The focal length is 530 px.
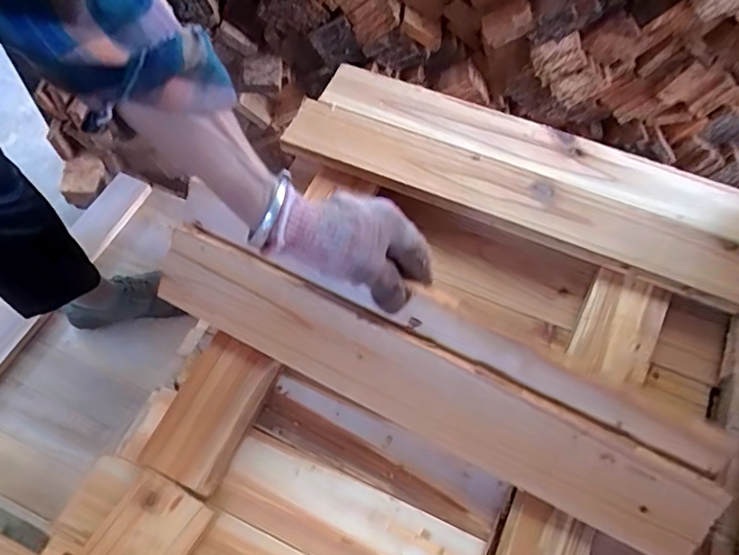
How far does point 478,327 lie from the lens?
0.44 meters

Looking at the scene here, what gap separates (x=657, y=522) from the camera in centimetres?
40.3

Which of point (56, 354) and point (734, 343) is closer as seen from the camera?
point (734, 343)

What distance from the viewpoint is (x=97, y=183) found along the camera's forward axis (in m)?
1.06

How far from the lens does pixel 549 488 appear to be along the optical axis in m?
0.42

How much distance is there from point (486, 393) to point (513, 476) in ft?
0.23

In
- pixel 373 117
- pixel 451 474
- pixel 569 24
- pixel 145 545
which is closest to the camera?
pixel 145 545

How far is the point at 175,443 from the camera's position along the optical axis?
452 mm

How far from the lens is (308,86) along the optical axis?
0.96m

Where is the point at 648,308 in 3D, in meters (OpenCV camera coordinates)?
(0.272, 0.030, 0.527)

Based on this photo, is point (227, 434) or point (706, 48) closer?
point (227, 434)

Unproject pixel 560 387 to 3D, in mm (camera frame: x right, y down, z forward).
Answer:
(153, 88, 427)

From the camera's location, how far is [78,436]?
80.2 cm

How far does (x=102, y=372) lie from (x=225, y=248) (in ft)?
1.70

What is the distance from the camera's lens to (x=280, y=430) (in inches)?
18.56

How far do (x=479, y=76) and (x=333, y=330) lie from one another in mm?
642

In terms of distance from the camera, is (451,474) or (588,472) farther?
(451,474)

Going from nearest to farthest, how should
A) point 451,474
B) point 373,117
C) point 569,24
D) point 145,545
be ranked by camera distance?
point 145,545 < point 451,474 < point 373,117 < point 569,24

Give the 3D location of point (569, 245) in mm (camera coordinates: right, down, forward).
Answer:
(201, -32, 544)

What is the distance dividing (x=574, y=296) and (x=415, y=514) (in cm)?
26.9

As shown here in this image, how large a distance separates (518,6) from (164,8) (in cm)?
62.4

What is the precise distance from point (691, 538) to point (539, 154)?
0.39 m

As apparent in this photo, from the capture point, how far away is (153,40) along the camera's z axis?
1.048 ft
